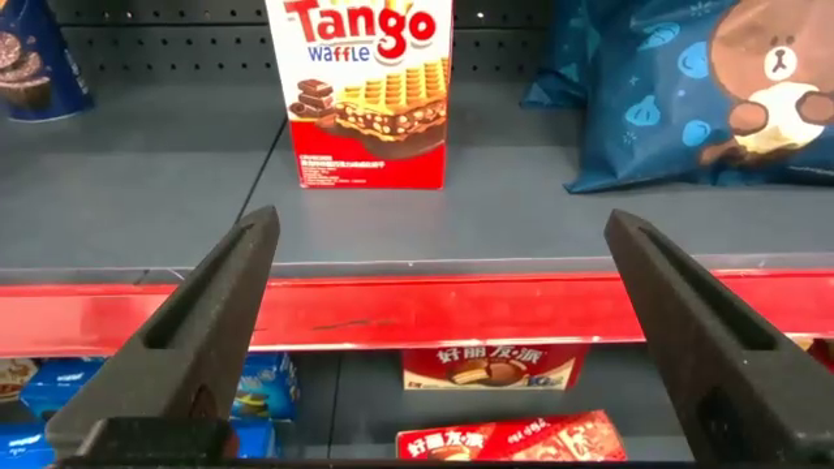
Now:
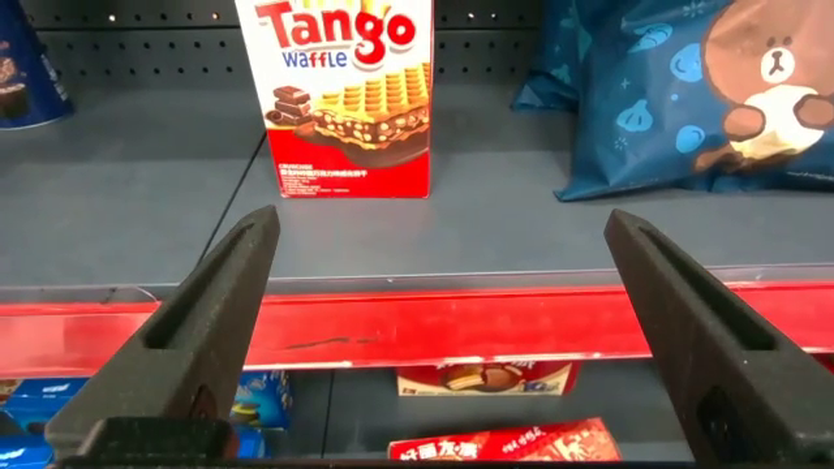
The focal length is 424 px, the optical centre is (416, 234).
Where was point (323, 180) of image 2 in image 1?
[342, 171]
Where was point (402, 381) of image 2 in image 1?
[407, 374]
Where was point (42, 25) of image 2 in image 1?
[64, 21]
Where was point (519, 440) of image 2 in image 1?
[524, 431]
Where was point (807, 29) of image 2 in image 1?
[809, 28]
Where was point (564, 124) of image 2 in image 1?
[572, 121]
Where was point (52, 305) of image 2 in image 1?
[86, 285]
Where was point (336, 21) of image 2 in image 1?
[361, 17]
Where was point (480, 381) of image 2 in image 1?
[484, 375]
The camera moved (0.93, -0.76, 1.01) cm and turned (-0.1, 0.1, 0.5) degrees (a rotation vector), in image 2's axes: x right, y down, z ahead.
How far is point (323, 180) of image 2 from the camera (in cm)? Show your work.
Same point in image 1: (342, 171)
Lens distortion: small
With the camera's turn undone = (342, 171) rotated by (0.1, -0.1, -0.5) degrees = (341, 171)
Parallax in x = 341 - 323 = 18 px
Pixels from centre = 341 - 416 = -75 px
Depth = (focal length · move right - pixels from centre · move ahead) / parallax = (424 · 0.93 - (-75) · 1.01) / 18 = (394.32 - (-75.75)) / 18 = 470.07 / 18 = 26.1 cm
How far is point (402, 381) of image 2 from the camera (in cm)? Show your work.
Same point in image 1: (407, 374)
Lens distortion: small
With the camera's turn undone = (407, 374) rotated by (0.1, -0.1, -0.5) degrees = (407, 373)
Parallax in y = 373 - 381 = -8 px, too small to triangulate
Depth by eye ≈ 58.7 cm
